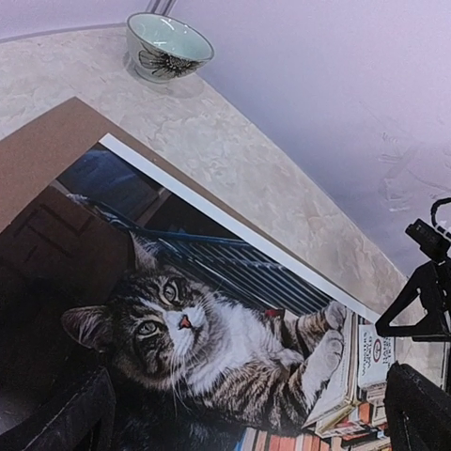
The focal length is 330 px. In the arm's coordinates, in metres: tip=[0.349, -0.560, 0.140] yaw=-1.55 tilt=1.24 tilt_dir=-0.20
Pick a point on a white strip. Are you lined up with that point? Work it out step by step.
White strip: pixel (109, 141)
Where the gripper would land, going straight down: (142, 424)
Gap right in the image ~ -0.075 m
Gap up in the image ~ 0.230 m
Image right, in the arm's axes = (cos(yaw), sin(yaw)) = (cos(-1.55), sin(-1.55)) = (0.021, -1.000)
Image up, in the arm's axes = (-sin(yaw), cos(yaw)) = (1.000, 0.021)
Move = gap right * image right + gap up * image up = -0.075 * (0.021, -1.000) + 0.230 * (1.000, 0.021) = (0.228, 0.080) m
Target = tip + move = (0.349, -0.560) + (0.228, 0.080) = (0.577, -0.480) m
Length of the move = sqrt(0.228**2 + 0.080**2) = 0.242 m
Lined up (within 0.02 m)? 0.242 >= 0.02, so no
